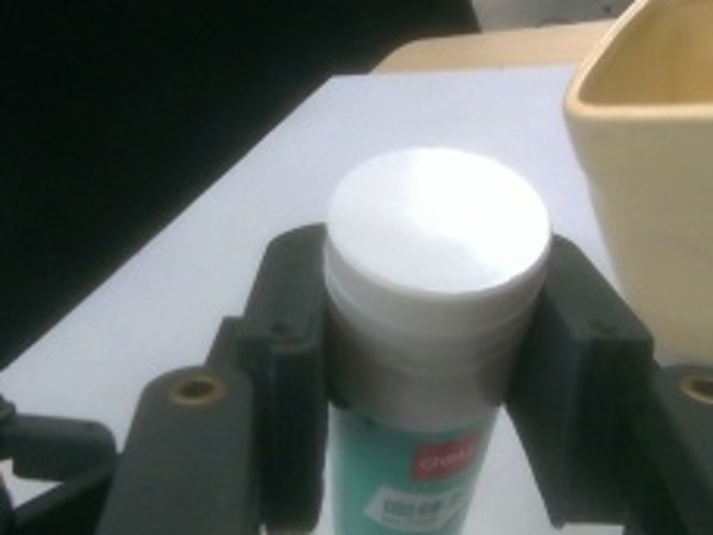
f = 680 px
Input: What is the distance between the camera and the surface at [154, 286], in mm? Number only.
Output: 479
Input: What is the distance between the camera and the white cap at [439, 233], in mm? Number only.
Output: 82
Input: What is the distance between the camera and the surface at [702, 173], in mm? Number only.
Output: 180
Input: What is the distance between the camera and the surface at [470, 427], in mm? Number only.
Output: 93
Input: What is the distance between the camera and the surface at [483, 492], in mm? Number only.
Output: 250
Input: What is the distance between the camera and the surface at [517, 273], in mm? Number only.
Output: 78
